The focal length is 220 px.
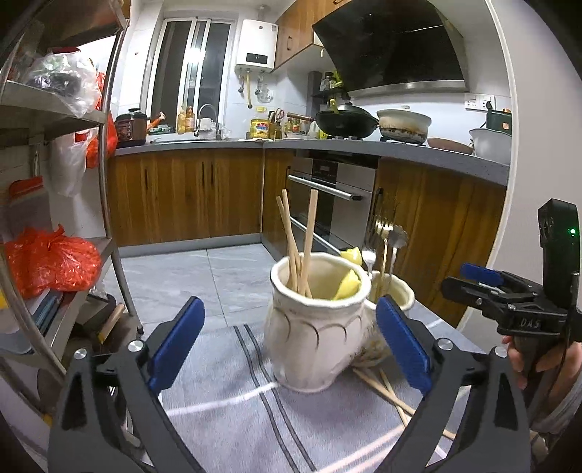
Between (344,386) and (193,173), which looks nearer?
(344,386)

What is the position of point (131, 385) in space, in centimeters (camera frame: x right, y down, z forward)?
(-4.8, 4.5, 4.5)

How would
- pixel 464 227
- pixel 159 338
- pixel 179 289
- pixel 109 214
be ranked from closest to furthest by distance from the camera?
pixel 159 338 < pixel 464 227 < pixel 109 214 < pixel 179 289

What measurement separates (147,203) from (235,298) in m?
0.883

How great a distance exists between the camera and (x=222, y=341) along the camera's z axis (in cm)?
25.6

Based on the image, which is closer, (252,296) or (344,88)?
(252,296)

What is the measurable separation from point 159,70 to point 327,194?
203.9 centimetres

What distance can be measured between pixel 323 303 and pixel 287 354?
0.062 metres

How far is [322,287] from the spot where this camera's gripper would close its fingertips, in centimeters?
9.9

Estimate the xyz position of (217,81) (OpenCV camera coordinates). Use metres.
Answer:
(-0.682, -1.518, 1.700)

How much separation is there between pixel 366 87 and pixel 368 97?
108mm

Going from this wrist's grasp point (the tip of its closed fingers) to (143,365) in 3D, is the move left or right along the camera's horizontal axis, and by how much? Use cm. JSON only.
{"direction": "left", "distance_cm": 5.1}

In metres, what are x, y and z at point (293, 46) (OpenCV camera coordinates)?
(0.040, -1.499, 1.271)

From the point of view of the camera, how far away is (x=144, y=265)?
130.8 cm

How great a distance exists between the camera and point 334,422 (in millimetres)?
165

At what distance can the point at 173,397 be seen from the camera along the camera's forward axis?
0.169m

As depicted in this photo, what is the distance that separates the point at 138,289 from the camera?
3.503 ft

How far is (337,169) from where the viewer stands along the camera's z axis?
81.7 cm

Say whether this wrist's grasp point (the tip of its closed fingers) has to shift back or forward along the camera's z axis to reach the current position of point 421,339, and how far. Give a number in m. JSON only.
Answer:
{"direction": "back", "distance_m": 0.057}

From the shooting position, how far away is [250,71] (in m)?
1.644

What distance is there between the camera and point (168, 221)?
4.610 feet

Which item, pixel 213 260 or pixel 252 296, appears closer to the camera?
pixel 252 296

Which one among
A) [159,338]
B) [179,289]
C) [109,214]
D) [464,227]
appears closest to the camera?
[159,338]

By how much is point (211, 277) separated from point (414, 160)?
120.5cm

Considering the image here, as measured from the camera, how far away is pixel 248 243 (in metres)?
1.733

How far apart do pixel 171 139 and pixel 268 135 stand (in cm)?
87.5

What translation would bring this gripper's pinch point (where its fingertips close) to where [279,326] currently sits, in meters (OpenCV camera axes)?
(-0.006, 0.036, 0.041)
